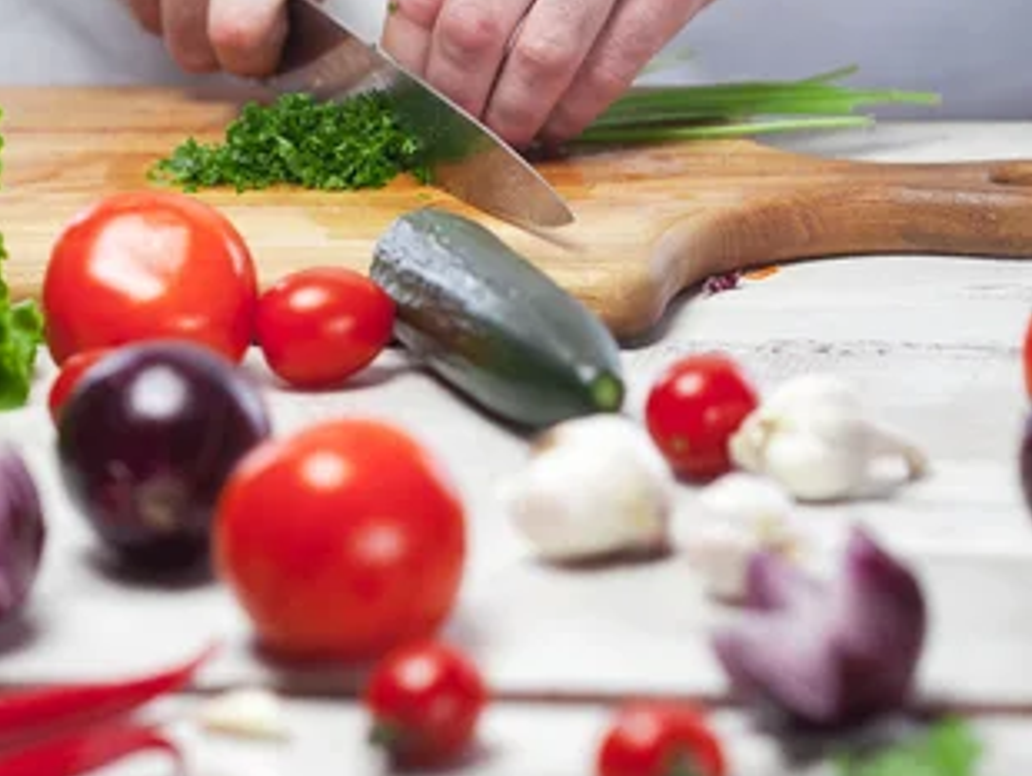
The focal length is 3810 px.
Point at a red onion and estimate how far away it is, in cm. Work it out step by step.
Position in the image: (827, 637)
Opposite edges: (724, 664), (927, 611)
Size in the image = sqrt((927 - 724)^2 + (664 - 611)^2) = 210 px
Actual size: about 5.3 cm
Depth = focal length * actual size / size in the image = 3810 * 5.3 / 210 = 96.2 cm
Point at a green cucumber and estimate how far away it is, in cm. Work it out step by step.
Position in the image: (494, 321)
Opposite edges: (384, 234), (610, 411)
Size in the image = sqrt((610 - 384)^2 + (411 - 234)^2) = 287 px
Actual size: about 9.1 cm
Depth = focal length * actual size / size in the image = 3810 * 9.1 / 287 = 120.8 cm
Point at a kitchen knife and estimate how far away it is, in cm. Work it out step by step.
Position in the image: (421, 114)
Opposite edges: (287, 28), (567, 224)
Size in the image = sqrt((567 - 287)^2 + (224 - 28)^2) = 342 px
Actual size: about 12.8 cm
Depth = focal length * actual size / size in the image = 3810 * 12.8 / 342 = 142.6 cm
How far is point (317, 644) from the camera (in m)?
1.014
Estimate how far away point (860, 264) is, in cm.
142.9
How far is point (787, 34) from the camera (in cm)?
166.1
